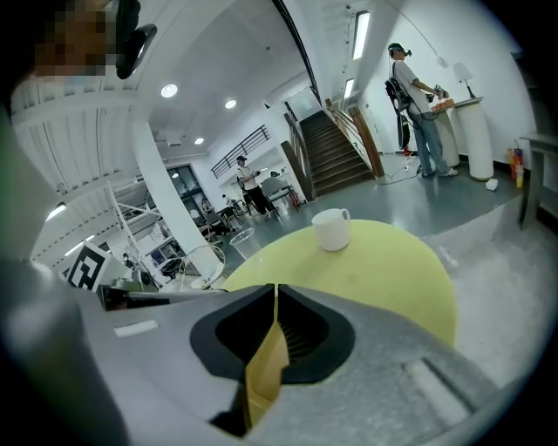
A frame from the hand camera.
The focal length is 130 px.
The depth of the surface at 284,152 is 91.6 inches.
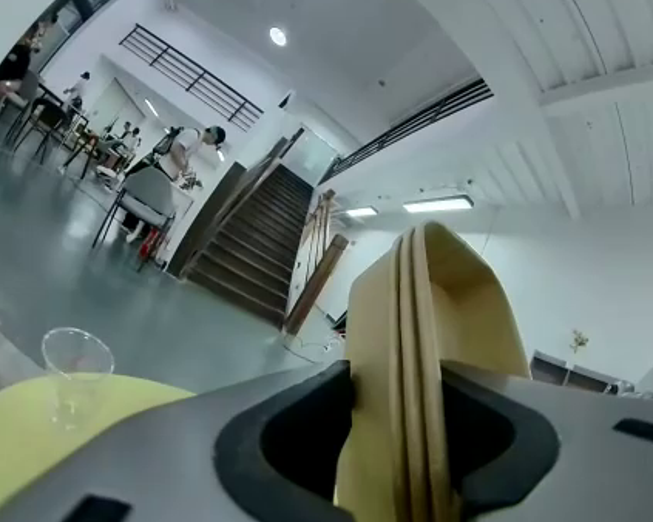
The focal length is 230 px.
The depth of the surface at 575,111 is 29.5 inches.
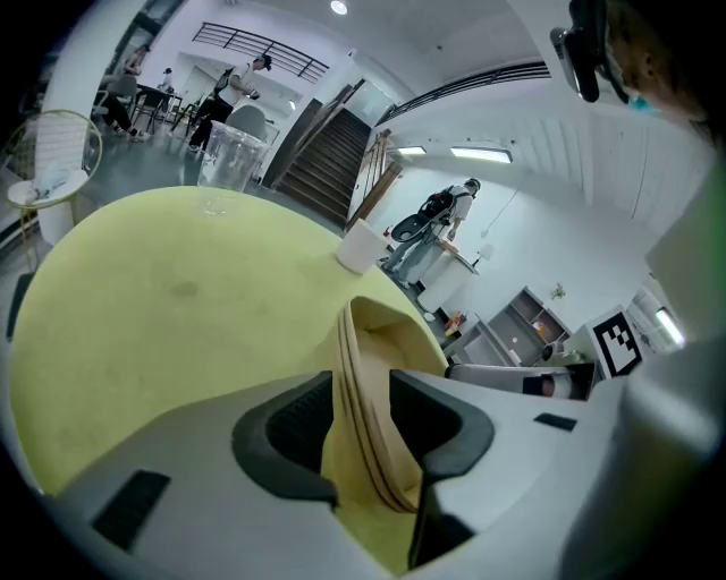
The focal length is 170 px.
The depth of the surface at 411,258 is 83.7 inches.
